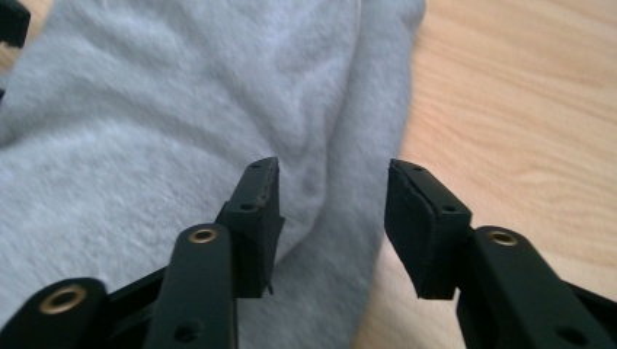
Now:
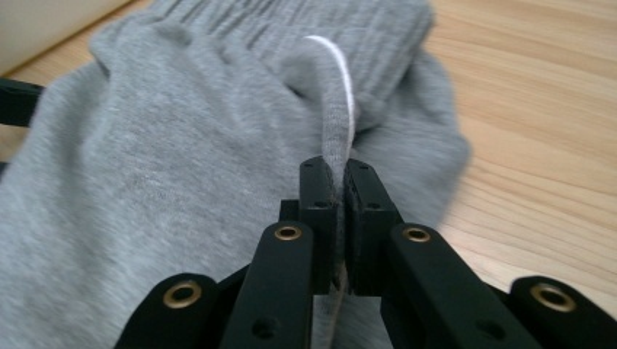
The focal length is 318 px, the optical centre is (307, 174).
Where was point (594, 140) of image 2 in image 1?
[526, 38]
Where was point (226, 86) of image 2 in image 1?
out of view
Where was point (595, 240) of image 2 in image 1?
[515, 96]
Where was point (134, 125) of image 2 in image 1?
out of view
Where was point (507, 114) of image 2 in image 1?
[467, 17]
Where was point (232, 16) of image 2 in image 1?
out of view
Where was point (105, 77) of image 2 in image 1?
out of view
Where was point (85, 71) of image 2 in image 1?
out of view
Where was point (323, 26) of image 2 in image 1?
out of view
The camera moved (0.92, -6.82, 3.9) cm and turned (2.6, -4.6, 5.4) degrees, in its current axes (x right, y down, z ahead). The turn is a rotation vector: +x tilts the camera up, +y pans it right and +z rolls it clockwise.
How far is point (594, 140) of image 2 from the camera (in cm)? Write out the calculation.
In image 1: (526, 38)
Lens distortion: small
With the camera's turn undone = (526, 38) rotated by (-2.6, 4.6, -5.4) degrees = (547, 25)
Disparity in y = 25 - 140 = -115 px
Pixels from centre = 25 - 174 = -149 px
Depth = (focal length * move down - pixels from centre * move ahead) / disparity = (318 * (-6.82) - (-149) * 3.9) / (-115) = (-2168.76 - (-581.1)) / (-115) = -1587.66 / (-115) = 13.8 cm
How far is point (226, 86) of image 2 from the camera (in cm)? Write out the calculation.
In image 1: out of view, so can't triangulate
Estimated depth ≈ 16.9 cm
